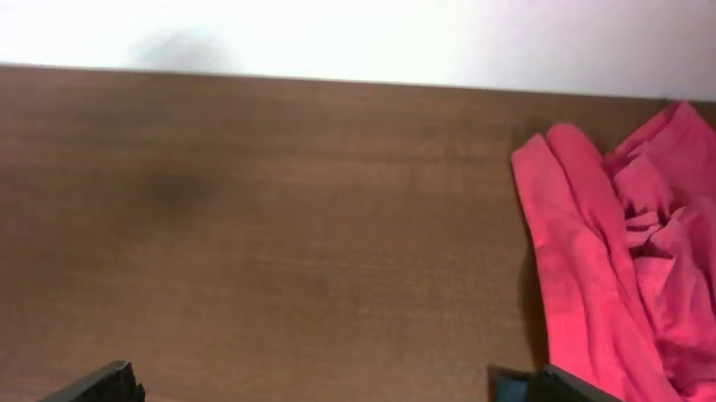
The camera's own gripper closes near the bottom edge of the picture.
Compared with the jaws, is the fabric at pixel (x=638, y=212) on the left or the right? right
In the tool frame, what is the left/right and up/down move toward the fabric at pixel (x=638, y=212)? right: 29.7 cm; down: 8.0 cm
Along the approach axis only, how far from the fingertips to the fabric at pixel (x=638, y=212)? 30.7 cm
